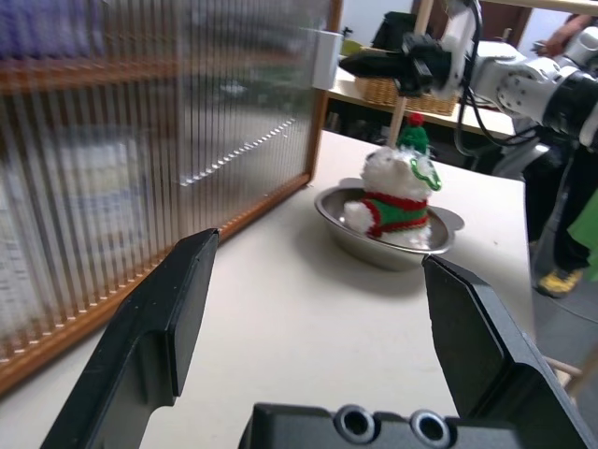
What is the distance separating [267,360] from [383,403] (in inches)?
3.27

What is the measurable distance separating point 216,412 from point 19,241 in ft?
0.48

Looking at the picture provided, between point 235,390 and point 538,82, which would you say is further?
point 538,82

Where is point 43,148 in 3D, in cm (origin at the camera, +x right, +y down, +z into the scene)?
(-12.9, -4.0, 18.4)

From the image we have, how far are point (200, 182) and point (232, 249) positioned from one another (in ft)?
0.29

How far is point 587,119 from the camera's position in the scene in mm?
329

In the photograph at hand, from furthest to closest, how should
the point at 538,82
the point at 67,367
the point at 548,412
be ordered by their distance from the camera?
the point at 538,82
the point at 67,367
the point at 548,412

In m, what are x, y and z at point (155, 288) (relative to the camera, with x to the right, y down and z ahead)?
(-0.030, 0.013, 0.076)

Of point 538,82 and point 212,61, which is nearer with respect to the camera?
point 212,61

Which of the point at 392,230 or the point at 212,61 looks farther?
the point at 392,230

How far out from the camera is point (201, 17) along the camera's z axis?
0.25 meters

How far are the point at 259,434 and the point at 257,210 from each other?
358mm

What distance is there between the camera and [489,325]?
76 millimetres

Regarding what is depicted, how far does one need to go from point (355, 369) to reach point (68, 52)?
259mm

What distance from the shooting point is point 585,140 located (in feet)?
1.10

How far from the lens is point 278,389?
0.24 meters

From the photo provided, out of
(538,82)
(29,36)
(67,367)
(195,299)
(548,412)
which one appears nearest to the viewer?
(548,412)

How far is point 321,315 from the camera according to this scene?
30.5 centimetres

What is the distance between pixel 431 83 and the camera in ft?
1.27

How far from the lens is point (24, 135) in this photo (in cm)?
17.5

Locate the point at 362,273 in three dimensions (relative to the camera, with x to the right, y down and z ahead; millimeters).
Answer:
(62, 47, 364)

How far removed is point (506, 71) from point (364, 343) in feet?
1.01

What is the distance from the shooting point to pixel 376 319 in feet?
1.01
